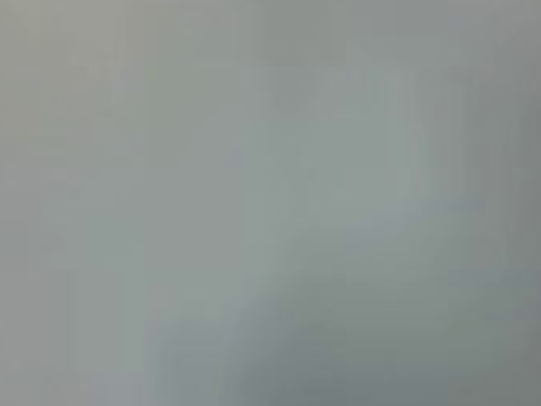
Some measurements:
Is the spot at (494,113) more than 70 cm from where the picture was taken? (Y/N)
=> N
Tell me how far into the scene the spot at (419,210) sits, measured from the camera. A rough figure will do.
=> The depth at the spot at (419,210) is 28 cm.
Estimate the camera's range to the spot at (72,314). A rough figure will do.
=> The spot at (72,314) sits 28 cm from the camera.
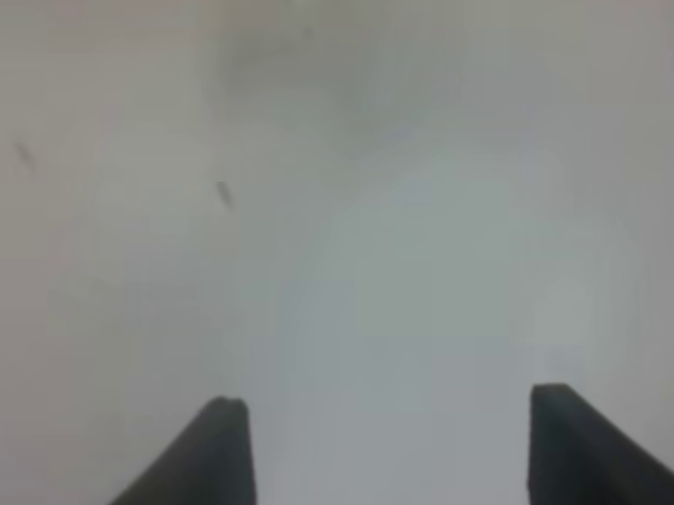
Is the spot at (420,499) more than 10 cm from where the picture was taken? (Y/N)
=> Y
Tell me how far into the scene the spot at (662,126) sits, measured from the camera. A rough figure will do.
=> The depth at the spot at (662,126) is 22 cm.
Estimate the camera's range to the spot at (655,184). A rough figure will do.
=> The spot at (655,184) sits 23 cm from the camera.
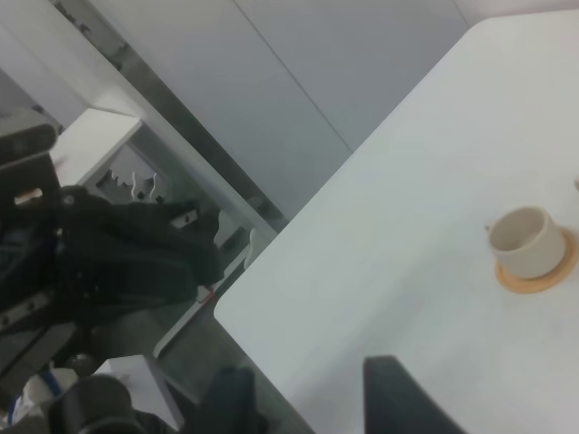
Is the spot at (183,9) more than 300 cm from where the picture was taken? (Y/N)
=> N
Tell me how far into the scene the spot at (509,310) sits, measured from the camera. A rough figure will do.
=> The depth at the spot at (509,310) is 56 cm.
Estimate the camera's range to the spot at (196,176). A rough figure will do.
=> The spot at (196,176) sits 243 cm from the camera.
